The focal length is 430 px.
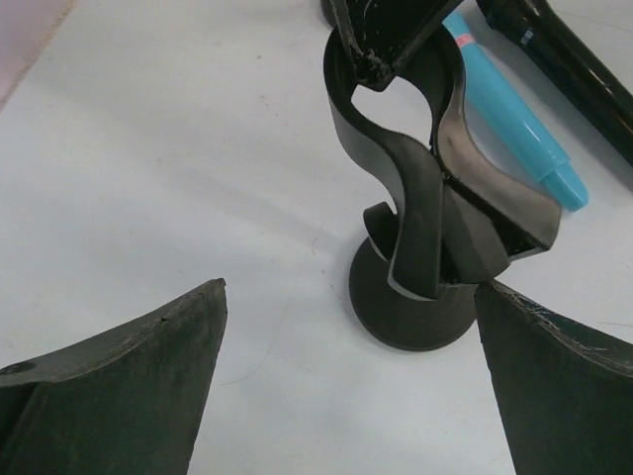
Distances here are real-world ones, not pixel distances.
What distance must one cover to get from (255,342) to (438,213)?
27.7 centimetres

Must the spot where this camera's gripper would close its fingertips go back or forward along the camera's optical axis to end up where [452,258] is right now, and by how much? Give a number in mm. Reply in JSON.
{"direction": "back", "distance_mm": 26}

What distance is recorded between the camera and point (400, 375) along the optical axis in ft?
1.097

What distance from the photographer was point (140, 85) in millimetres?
466

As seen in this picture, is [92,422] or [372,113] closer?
[92,422]

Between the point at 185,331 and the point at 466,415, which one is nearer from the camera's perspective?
the point at 185,331

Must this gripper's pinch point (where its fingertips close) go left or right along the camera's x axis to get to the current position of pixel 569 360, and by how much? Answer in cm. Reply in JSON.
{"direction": "right", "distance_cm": 3.9}

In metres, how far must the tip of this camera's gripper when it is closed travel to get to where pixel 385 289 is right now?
0.202

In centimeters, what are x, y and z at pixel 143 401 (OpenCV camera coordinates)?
(-3.7, 3.5, 9.4)

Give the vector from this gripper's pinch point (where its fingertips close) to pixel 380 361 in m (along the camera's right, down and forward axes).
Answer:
(0.040, 0.081, 0.192)

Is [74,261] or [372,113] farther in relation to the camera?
[74,261]

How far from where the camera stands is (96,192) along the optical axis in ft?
1.456

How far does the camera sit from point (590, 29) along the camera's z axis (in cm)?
36.9

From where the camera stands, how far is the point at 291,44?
437mm

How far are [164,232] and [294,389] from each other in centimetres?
19.0

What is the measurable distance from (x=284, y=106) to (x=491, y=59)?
0.659 feet

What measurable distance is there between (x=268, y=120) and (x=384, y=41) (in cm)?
30.3

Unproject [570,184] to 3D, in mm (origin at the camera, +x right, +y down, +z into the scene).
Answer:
(200, -42, 318)

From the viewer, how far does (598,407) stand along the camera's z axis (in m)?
0.071

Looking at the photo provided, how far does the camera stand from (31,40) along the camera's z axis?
516 mm

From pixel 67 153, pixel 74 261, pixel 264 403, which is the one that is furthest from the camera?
pixel 67 153

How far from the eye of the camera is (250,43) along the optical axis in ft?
1.471

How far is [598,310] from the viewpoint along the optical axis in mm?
312

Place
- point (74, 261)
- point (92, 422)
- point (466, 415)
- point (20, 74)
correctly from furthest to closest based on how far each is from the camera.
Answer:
point (20, 74) → point (74, 261) → point (466, 415) → point (92, 422)

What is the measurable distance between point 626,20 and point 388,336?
361 mm

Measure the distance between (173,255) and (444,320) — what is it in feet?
0.820

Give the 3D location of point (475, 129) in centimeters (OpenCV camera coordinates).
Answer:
(14.3, -9.7, 37.1)
